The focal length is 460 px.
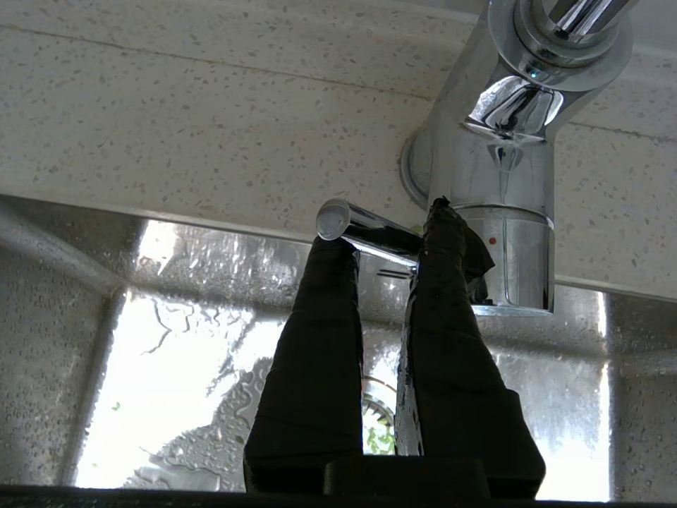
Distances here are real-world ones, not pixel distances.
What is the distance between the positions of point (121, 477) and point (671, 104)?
1.544 feet

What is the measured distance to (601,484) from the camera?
0.401 metres

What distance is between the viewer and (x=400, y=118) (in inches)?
9.34

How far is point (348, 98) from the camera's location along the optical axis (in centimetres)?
23.8

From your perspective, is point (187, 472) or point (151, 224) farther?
point (187, 472)

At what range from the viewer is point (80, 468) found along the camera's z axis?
0.363m

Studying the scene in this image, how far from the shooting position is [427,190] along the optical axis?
0.224 meters

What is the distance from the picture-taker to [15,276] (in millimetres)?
260

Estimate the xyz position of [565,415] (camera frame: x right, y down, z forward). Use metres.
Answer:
(0.206, 0.147, 0.415)

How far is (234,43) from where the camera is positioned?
244 mm

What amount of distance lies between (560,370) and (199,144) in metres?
0.369

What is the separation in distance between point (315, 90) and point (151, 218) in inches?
4.14

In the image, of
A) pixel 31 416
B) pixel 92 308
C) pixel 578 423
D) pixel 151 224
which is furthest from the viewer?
pixel 578 423

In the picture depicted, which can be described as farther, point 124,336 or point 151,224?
point 124,336

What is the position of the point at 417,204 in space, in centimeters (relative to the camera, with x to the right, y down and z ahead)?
(4.0, -2.4, 23.1)

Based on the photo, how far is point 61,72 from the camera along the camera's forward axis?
0.235 m

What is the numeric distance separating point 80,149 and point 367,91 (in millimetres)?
148
